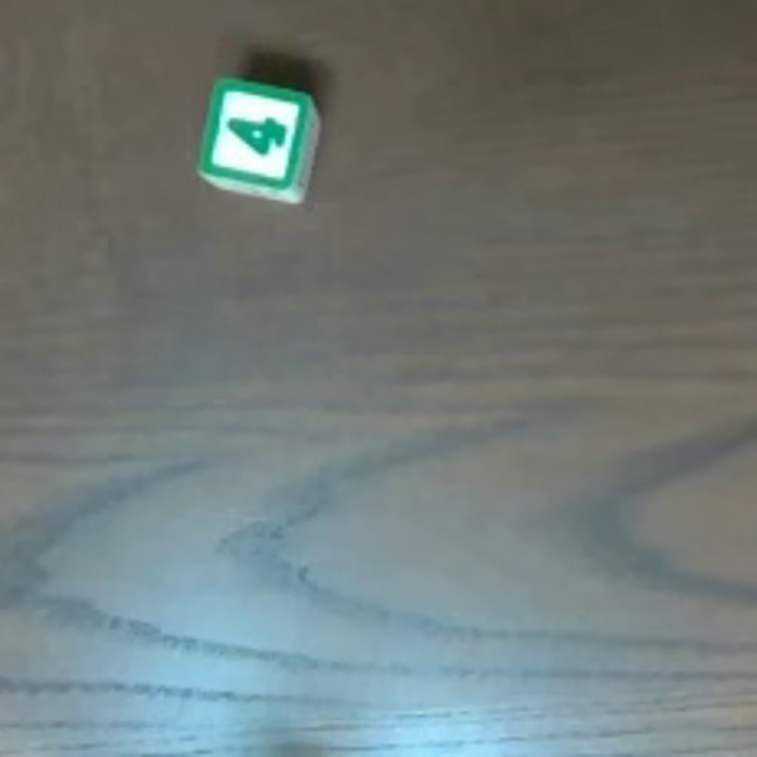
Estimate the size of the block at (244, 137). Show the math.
Physical size ≈ 3.3 cm
Edges: (204, 129), (314, 151)
Apparent size = sqrt((314 - 204)^2 + (151 - 129)^2) = 112 px
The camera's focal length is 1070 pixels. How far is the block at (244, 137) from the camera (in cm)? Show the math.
Depth = focal length * physical size / apparent size = 1070 * 3.3 / 112 = 31.5 cm
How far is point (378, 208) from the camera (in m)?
0.347
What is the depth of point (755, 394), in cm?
34.5
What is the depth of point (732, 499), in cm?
34.9
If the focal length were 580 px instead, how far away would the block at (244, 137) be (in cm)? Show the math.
Depth = focal length * physical size / apparent size = 580 * 3.3 / 112 = 17.1 cm
